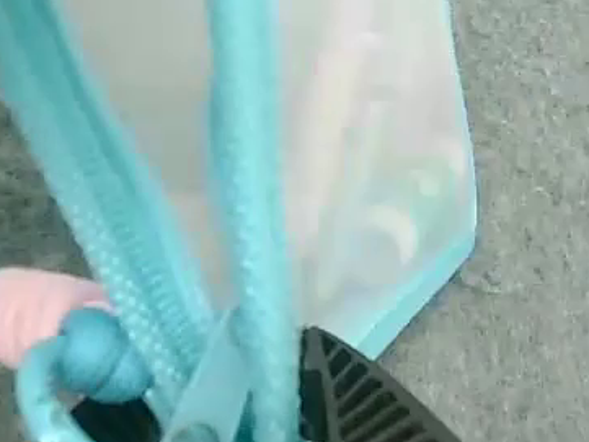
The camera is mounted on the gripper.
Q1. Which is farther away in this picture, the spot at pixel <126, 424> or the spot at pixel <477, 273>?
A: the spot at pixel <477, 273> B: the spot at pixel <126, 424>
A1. A

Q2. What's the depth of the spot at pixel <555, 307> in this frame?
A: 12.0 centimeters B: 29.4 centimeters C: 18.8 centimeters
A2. B

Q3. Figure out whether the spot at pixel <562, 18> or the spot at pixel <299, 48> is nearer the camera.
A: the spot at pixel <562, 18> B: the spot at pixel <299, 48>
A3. B

